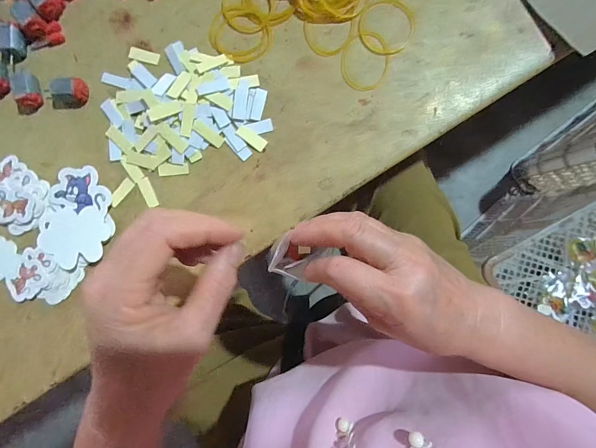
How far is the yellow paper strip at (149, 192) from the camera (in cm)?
27.4
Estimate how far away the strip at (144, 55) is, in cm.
27.5
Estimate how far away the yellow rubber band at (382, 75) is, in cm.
26.8
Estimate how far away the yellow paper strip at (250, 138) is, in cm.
27.0
